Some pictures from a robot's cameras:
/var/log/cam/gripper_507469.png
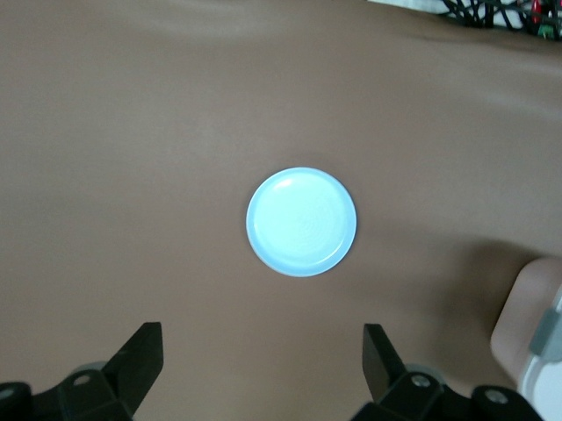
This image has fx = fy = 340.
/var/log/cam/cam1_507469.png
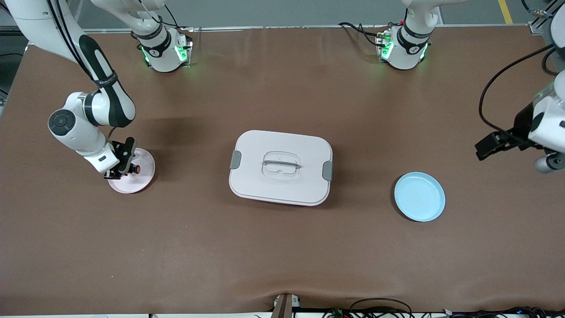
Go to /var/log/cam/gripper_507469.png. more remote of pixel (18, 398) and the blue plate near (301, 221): the blue plate near (301, 221)
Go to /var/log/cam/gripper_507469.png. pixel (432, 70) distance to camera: 555 millimeters
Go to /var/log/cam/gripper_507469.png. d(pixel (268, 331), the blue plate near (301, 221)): 210 millimeters
